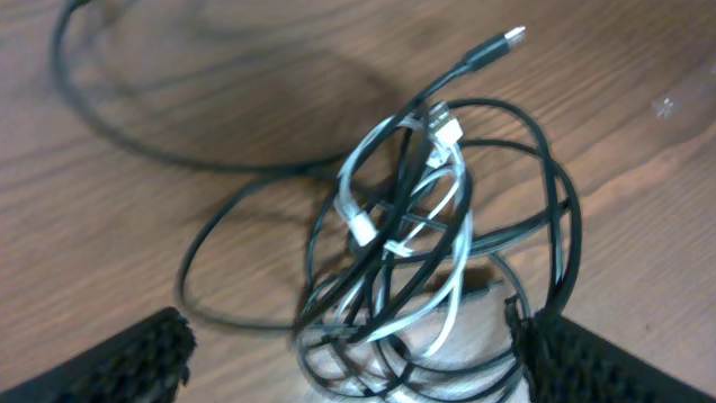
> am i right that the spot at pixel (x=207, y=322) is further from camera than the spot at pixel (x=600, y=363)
Yes
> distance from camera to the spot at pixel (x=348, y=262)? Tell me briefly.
Depth: 8.8 in.
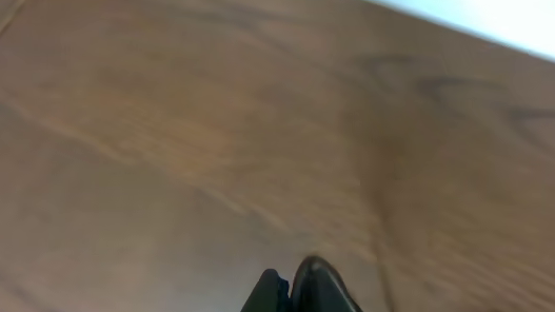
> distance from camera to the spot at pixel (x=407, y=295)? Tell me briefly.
Depth: 14.8 in.
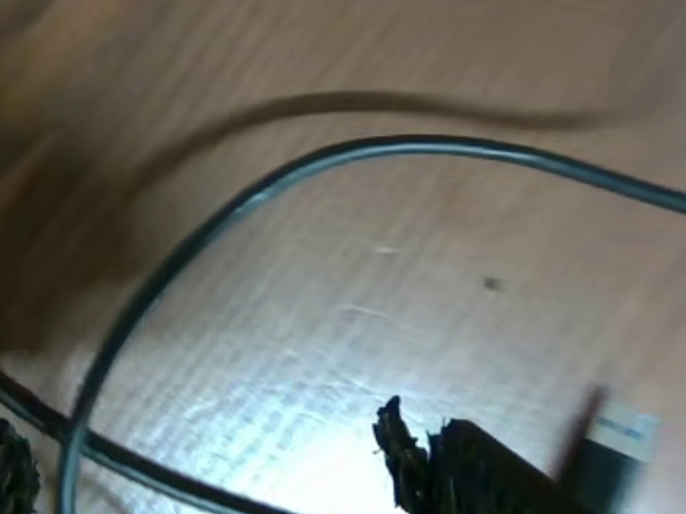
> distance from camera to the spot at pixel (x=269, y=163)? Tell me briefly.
Depth: 6.1 in.
